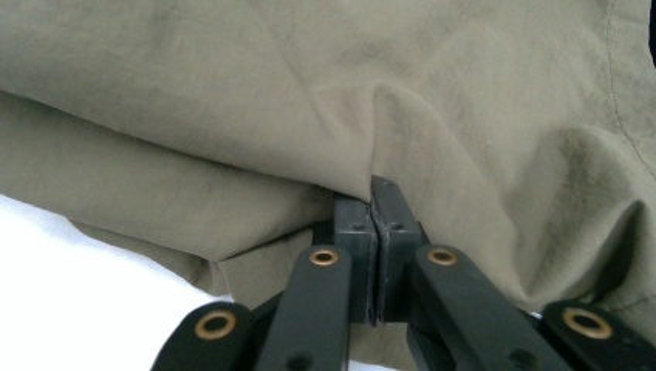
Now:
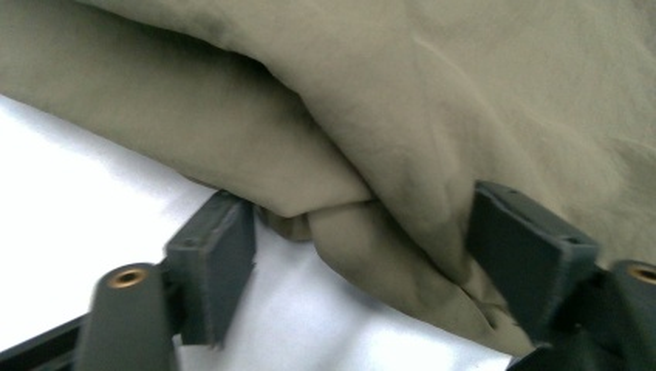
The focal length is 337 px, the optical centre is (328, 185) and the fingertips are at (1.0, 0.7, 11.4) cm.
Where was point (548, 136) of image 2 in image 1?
[494, 139]
